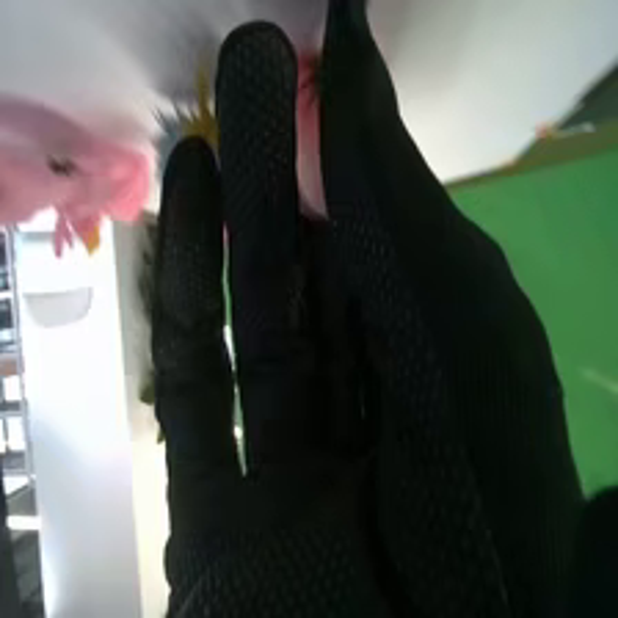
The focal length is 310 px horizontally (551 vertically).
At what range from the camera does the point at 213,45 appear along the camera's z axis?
3.98 inches

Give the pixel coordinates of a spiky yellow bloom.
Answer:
(202, 122)

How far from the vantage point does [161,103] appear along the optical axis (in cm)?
11.9

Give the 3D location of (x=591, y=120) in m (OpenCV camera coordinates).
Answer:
(0.195, -0.073, 0.215)

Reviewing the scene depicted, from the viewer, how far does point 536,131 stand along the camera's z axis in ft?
0.735

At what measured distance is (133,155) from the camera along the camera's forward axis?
14.4 centimetres

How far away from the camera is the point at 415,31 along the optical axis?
116 mm

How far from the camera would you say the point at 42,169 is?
13.0 cm

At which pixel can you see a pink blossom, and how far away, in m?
(73,164), 0.135 m

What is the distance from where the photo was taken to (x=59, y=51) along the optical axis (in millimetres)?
95

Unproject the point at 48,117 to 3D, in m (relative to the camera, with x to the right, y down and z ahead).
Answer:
(-0.100, -0.040, 0.117)

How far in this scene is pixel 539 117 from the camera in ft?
0.663
